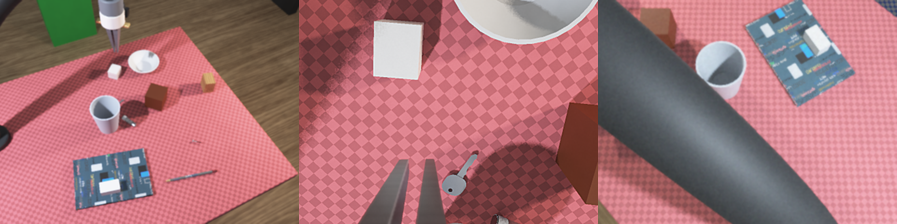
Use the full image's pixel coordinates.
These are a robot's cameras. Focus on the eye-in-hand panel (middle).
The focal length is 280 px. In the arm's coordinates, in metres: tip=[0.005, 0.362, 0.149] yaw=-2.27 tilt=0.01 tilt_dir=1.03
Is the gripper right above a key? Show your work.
Key: at (458, 178)
Spot straight below the gripper: (432, 74)
Offset right in the picture ≈ 0.021 m
Offset up in the picture ≈ -0.096 m
Picture right, in the arm's axes = (cos(yaw), sin(yaw)) = (cos(-2.27), sin(-2.27)) = (-0.644, -0.765)
Picture up, in the arm's axes = (-sin(yaw), cos(yaw)) = (0.765, -0.644)
Move = offset right × picture right + offset up × picture up = 0.021 × (-0.644, -0.765) + (-0.096) × (0.765, -0.644) = (-0.087, 0.046) m
Goal = tip + move = (0.005, 0.362) + (-0.087, 0.046) = (-0.082, 0.408) m
Length of the move = √((-0.087)² + 0.046²) = 0.098 m
Lined up (within 0.02 m)? 0.098 ≥ 0.02, so no
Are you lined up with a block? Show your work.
Block: at (397, 49)
Spot straight below the gripper: (432, 74)
Offset right in the picture ≈ -0.023 m
Offset up in the picture ≈ 0.025 m
Picture right, in the arm's axes = (cos(yaw), sin(yaw)) = (cos(-2.27), sin(-2.27)) = (-0.644, -0.765)
Picture up, in the arm's axes = (-sin(yaw), cos(yaw)) = (0.765, -0.644)
Move = offset right × picture right + offset up × picture up = -0.023 × (-0.644, -0.765) + 0.025 × (0.765, -0.644) = (0.034, 0.001) m
Goal = tip + move = (0.005, 0.362) + (0.034, 0.001) = (0.039, 0.363) m
Length of the move = √(0.034² + 0.001²) = 0.034 m
Lined up (within 0.02 m)? 0.034 ≥ 0.02, so no
